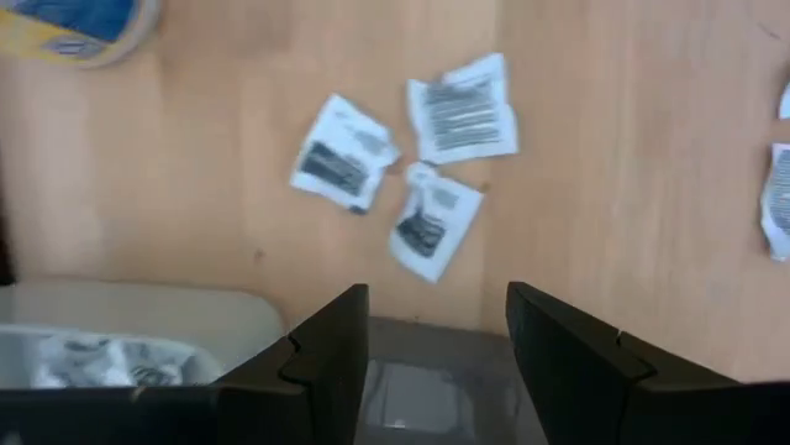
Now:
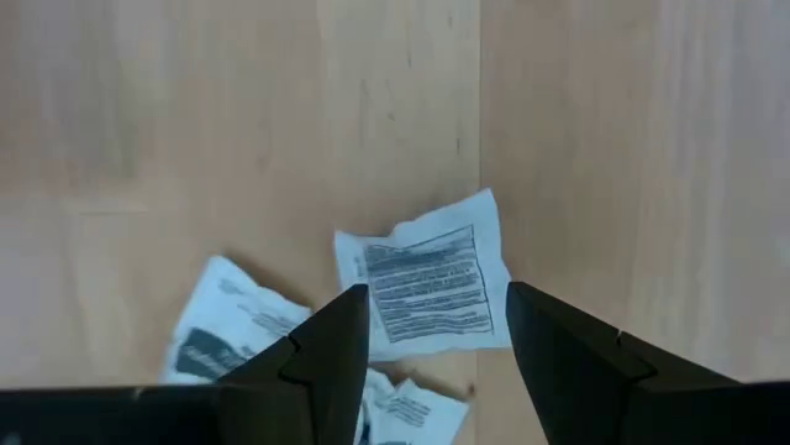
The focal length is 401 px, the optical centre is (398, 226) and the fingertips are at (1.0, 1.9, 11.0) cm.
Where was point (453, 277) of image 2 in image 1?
[478, 105]
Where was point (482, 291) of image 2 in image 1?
[495, 113]
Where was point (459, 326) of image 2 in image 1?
[481, 137]
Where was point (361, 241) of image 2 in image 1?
[422, 86]
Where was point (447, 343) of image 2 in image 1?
[472, 152]
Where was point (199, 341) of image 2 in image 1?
[319, 149]
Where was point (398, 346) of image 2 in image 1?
[441, 154]
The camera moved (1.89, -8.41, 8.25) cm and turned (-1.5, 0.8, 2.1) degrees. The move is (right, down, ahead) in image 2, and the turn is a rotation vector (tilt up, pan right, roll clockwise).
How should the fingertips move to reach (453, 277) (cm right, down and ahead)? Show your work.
In image 1: (478, 105)
Lens distortion: small
Without the rotation = (478, 105) rotated by (1.5, -0.8, -2.1) degrees = (468, 91)
Shift in y = 91 - 277 = -186 px
Pixels from centre = 91 - 226 = -135 px
Depth = (focal length × move down - pixels from centre × move ahead) / shift = (401 × (-8.41) - (-135) × 8.25) / (-186) = (-3372.41 - (-1113.75)) / (-186) = -2258.66 / (-186) = 12.1 cm
Right of the camera = (x - centre x) × depth / focal length = (453 - 398) × 12.1 / 401 = 1.7 cm
Down from the camera = (y - centre y) × depth / focal length = (277 - 226) × 12.1 / 401 = 1.5 cm
Offset = (right, down, depth) - fingertips = (1.7, 1.5, 12.1) - (1.0, 1.9, 11.0) = (0.7, -0.4, 1.1) cm
Between the fingers? maybe
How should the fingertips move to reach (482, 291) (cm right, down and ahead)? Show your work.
In image 1: (495, 113)
Lens distortion: small
Without the rotation = (495, 113) rotated by (1.5, -0.8, -2.1) degrees = (485, 99)
Shift in y = 99 - 291 = -192 px
Pixels from centre = 99 - 226 = -127 px
Depth = (focal length × move down - pixels from centre × move ahead) / shift = (401 × (-8.41) - (-127) × 8.25) / (-192) = (-3372.41 - (-1047.75)) / (-192) = -2324.66 / (-192) = 12.1 cm
Right of the camera = (x - centre x) × depth / focal length = (482 - 398) × 12.1 / 401 = 2.5 cm
Down from the camera = (y - centre y) × depth / focal length = (291 - 226) × 12.1 / 401 = 2.0 cm
Offset = (right, down, depth) - fingertips = (2.5, 2.0, 12.1) - (1.0, 1.9, 11.0) = (1.5, 0.1, 1.1) cm
Between the fingers? maybe
